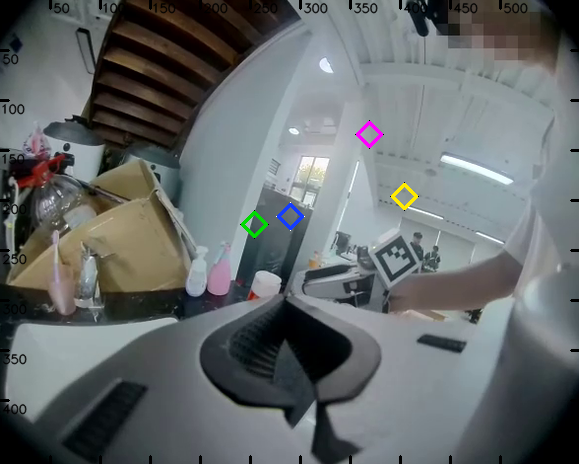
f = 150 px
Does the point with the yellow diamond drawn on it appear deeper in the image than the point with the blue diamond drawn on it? Yes
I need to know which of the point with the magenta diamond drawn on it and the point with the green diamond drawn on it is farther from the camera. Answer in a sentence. The point with the magenta diamond drawn on it is the farther one.
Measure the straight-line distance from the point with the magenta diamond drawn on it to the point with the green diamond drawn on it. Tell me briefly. Just about 2.46 metres.
